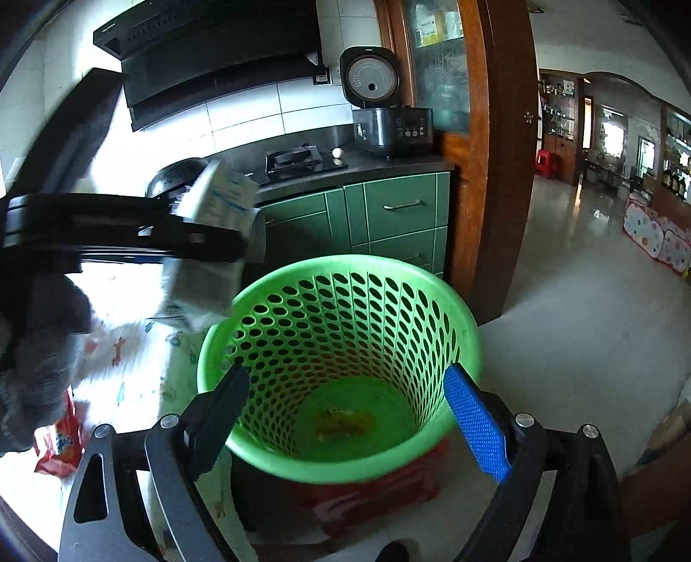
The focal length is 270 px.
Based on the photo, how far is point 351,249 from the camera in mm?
875

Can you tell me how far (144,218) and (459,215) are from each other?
0.99 m

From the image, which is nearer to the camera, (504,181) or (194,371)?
(194,371)

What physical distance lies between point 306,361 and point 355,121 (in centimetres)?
90.3

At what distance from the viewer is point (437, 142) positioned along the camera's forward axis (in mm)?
880

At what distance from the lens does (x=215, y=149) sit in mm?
1002

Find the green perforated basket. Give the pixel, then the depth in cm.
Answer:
[340,368], 42.7 cm

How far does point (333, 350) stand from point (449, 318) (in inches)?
8.10

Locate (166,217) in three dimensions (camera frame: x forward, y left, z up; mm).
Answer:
(88, 72, 26)

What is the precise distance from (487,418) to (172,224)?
0.449 ft

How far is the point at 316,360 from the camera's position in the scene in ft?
1.32

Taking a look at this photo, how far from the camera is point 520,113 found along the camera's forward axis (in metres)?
0.61

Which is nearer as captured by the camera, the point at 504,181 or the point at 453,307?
the point at 453,307

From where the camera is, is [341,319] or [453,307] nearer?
[453,307]

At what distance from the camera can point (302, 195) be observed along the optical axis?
74.3cm

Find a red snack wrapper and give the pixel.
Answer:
(59,446)

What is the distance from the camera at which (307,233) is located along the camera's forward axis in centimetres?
80.2

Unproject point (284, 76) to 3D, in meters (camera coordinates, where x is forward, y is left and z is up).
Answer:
(0.865, 0.252, 0.868)

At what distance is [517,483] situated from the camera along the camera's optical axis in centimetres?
4.1
